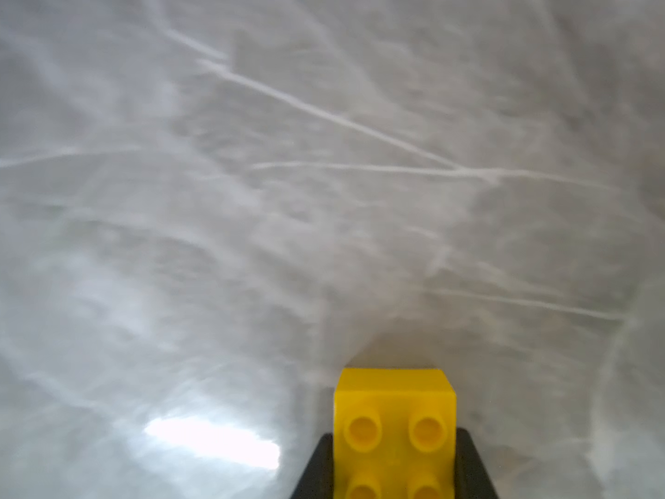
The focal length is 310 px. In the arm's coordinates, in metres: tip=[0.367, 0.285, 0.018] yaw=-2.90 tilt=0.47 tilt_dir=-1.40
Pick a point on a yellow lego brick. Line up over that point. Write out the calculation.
Yellow lego brick: at (393, 399)
Spot straight below the gripper: (377, 453)
Error right in the image ≈ 0.003 m
Error up in the image ≈ 0.021 m
Image right, in the arm's axes = (cos(yaw), sin(yaw)) = (cos(-2.90), sin(-2.90)) = (-0.971, -0.239)
Image up, in the arm's axes = (-sin(yaw), cos(yaw)) = (0.239, -0.971)
Move = error right · image right + error up · image up = 0.003 · (-0.971, -0.239) + 0.021 · (0.239, -0.971) = (0.002, -0.021) m
New position = tip + move = (0.367, 0.285) + (0.002, -0.021) = (0.369, 0.264) m
Distance to move = √(0.002² + (-0.021)²) = 0.021 m
Already lined up (within 0.02 m)? 0.021 ≥ 0.02, so no
